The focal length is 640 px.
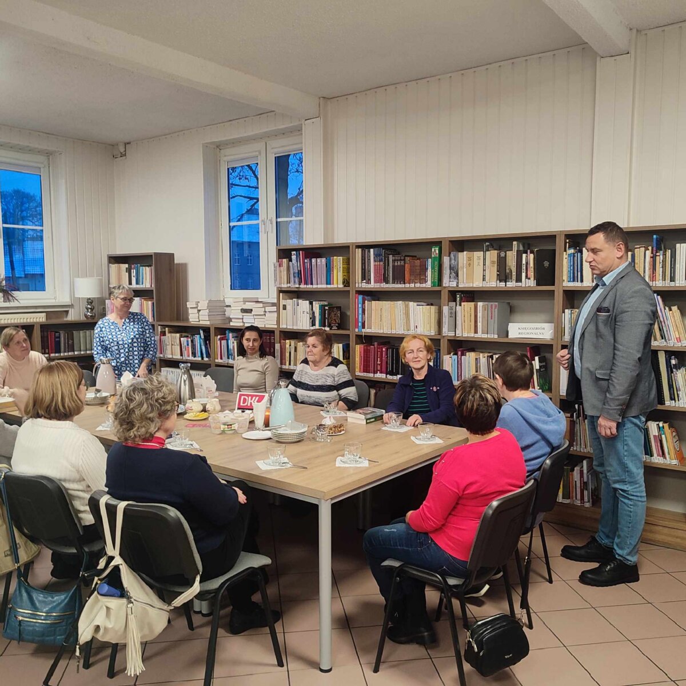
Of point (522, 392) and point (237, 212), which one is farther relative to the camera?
point (237, 212)

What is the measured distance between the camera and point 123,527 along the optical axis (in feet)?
7.14

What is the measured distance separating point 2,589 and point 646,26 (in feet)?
15.8

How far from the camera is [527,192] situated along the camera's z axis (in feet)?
14.9

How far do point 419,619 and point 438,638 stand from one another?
13cm

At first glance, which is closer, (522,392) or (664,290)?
(522,392)

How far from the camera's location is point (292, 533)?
398 centimetres

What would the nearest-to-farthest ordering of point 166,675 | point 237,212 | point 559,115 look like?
point 166,675
point 559,115
point 237,212

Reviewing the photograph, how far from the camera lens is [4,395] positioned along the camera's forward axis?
417 cm

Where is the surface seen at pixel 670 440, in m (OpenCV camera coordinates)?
(1.94, 0.58, 3.81)

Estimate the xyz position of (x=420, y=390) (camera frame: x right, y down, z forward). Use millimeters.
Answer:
(489, 298, 4051)

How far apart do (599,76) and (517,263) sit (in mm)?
1277

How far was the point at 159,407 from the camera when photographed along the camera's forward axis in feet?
7.77

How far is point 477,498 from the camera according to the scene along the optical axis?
2.37 meters

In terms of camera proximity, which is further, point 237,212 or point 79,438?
point 237,212

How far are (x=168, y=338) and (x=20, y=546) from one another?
384 cm

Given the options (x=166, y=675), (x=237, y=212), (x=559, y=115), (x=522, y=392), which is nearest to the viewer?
(x=166, y=675)

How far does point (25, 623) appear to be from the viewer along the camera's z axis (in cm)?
248

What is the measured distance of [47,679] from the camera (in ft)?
8.05

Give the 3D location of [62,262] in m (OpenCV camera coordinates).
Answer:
(-3.00, -0.86, 6.87)

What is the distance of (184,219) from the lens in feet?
22.0

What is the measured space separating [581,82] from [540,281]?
4.47 feet

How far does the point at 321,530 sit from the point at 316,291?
3422 millimetres
